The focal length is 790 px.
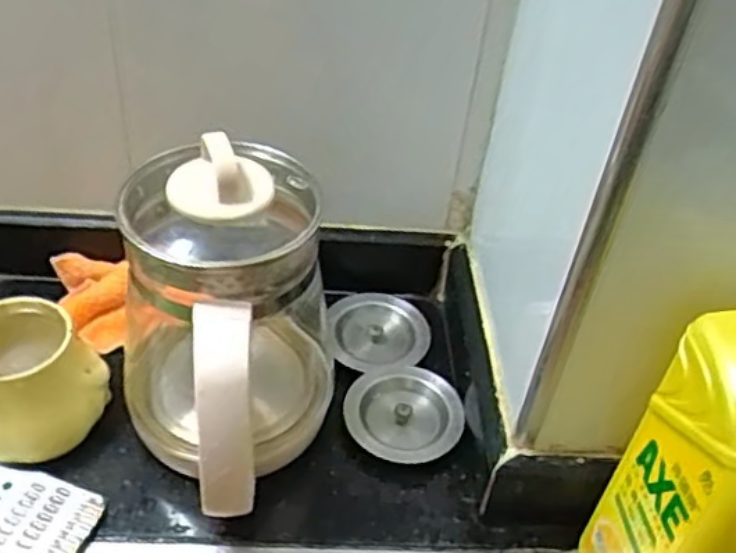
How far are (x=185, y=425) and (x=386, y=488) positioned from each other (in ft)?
0.464

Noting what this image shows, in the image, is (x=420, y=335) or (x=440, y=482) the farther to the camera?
(x=420, y=335)

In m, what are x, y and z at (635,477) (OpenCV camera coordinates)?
(0.142, 0.107, 0.419)

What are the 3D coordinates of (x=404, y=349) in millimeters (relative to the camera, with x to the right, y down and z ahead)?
(29, 57, 618)

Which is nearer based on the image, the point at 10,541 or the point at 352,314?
the point at 10,541

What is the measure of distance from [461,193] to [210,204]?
0.824ft

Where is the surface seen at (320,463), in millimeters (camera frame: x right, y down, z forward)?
(-33, 129, 544)

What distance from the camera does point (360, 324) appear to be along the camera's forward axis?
2.046ft

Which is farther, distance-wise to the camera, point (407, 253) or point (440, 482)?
point (407, 253)

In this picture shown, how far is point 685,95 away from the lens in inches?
15.04

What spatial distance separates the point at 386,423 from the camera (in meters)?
0.566

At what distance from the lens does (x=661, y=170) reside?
0.438 m

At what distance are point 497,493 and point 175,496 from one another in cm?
20.9

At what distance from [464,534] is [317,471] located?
0.107 m

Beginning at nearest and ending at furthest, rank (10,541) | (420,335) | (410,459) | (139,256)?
(139,256)
(10,541)
(410,459)
(420,335)

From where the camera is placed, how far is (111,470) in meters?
0.521

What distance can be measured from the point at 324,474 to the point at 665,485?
0.234 metres

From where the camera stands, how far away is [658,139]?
0.417m

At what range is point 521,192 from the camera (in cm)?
61.5

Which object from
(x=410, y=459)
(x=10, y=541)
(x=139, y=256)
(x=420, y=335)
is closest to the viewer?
(x=139, y=256)

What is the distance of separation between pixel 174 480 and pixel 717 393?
0.341 metres

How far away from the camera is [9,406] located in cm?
47.7

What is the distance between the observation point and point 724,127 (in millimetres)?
397
